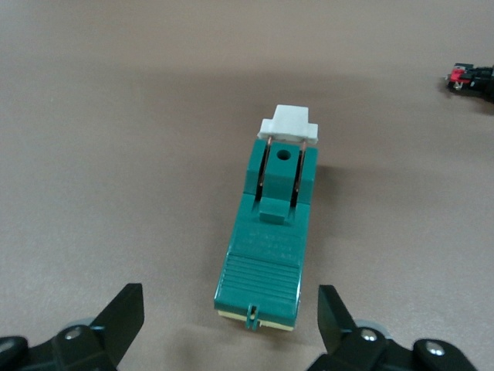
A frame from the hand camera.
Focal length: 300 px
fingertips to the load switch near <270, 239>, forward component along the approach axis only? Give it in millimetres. 8mm
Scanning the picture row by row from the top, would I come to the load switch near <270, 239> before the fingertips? yes
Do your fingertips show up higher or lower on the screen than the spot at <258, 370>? higher
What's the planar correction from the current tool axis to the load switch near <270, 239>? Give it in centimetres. 2.2cm right, then 3.3cm up
